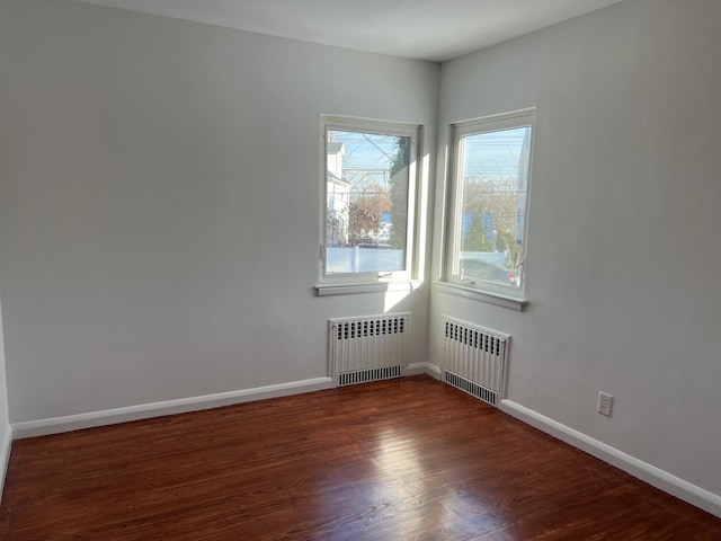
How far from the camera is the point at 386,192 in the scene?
388 centimetres

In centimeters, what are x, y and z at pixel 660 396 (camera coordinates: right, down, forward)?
(150, 63, 252)

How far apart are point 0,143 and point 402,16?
2283 millimetres

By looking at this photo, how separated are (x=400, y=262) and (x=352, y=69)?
1492 millimetres

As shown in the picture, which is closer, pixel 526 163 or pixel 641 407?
pixel 641 407

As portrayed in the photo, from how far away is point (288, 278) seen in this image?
11.6 feet

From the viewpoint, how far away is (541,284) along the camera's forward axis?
3143 millimetres

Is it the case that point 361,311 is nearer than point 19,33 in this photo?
No

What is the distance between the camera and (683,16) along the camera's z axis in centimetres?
233

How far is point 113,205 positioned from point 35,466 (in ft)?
4.78

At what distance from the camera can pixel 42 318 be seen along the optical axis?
2875mm

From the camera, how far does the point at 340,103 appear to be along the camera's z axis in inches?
139

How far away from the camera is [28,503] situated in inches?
90.5

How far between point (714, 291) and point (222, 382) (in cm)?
287

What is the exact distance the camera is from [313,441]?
2973mm

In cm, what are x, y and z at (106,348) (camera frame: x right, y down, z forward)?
(-155, 48, 306)

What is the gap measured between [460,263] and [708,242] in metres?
1.82

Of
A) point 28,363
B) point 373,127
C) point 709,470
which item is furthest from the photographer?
point 373,127

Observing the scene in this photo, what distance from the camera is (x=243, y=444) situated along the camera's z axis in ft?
9.55

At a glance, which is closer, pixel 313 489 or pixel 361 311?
pixel 313 489

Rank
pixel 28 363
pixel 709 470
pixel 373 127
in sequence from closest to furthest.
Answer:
pixel 709 470, pixel 28 363, pixel 373 127

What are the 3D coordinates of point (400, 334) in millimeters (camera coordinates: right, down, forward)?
(321, 510, 4027)

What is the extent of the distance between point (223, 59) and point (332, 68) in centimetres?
75
